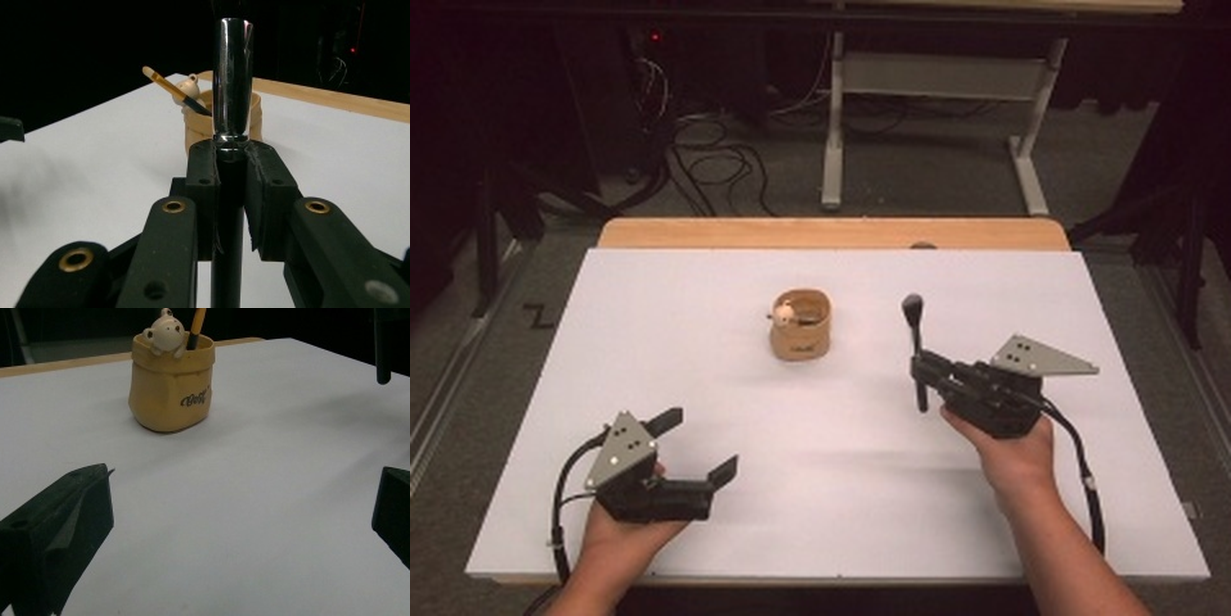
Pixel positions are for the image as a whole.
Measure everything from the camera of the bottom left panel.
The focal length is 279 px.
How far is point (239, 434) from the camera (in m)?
0.286
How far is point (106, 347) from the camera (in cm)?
160.8
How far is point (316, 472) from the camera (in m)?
0.247
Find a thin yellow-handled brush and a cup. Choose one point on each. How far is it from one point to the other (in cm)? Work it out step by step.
Thin yellow-handled brush: at (196, 328), depth ≈ 22.1 cm
Cup: at (172, 385), depth ≈ 24.4 cm
Offset across the image ≈ 4.6 cm
Depth offset = 24.4 - 22.1 = 2.3 cm
Total distance = sqrt(offset across the image^2 + depth offset^2) = sqrt(4.6^2 + 2.3^2) = 5.1 cm
